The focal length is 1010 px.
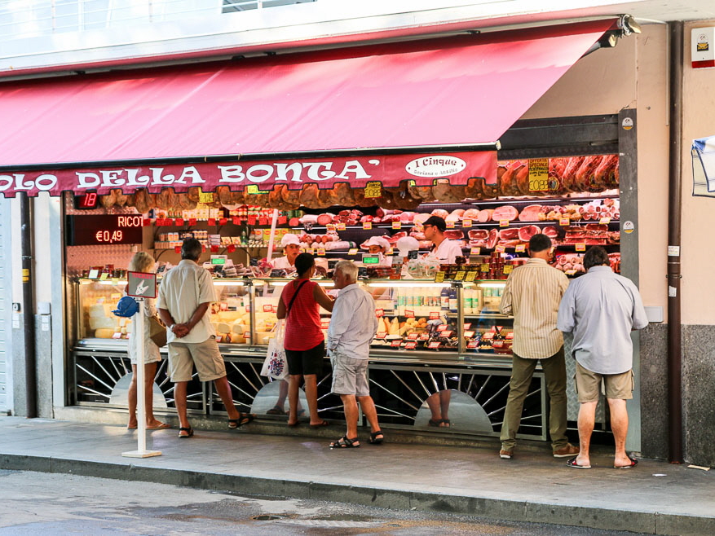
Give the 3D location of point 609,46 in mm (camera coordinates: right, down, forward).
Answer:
(2160, -1905, 8702)

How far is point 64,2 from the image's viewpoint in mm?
11653

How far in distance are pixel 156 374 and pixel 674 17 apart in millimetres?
6634

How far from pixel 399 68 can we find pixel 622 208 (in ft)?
7.77

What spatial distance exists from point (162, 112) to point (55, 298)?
326 cm

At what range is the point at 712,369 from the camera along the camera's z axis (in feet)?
28.0

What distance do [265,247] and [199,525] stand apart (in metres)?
6.72

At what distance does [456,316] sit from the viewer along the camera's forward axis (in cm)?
1005

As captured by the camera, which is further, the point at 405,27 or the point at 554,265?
the point at 554,265

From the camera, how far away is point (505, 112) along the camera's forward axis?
26.5ft

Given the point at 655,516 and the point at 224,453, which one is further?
the point at 224,453

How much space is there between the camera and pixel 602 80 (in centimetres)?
907

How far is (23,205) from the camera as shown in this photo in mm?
11886

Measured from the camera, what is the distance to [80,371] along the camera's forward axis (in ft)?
39.7

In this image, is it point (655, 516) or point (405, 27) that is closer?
point (655, 516)

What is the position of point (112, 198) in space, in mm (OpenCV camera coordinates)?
(-2945, -837, 12162)

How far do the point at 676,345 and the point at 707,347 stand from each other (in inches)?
9.9

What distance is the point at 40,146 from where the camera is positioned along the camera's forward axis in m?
9.94

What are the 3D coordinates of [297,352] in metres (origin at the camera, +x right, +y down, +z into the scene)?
(-0.61, 0.87, 10.40)

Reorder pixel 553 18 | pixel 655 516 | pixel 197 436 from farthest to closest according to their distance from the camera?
pixel 197 436 > pixel 553 18 > pixel 655 516

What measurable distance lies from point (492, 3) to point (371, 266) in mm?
3437

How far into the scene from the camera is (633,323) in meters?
8.50

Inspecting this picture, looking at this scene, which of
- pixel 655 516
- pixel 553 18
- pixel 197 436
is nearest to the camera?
pixel 655 516
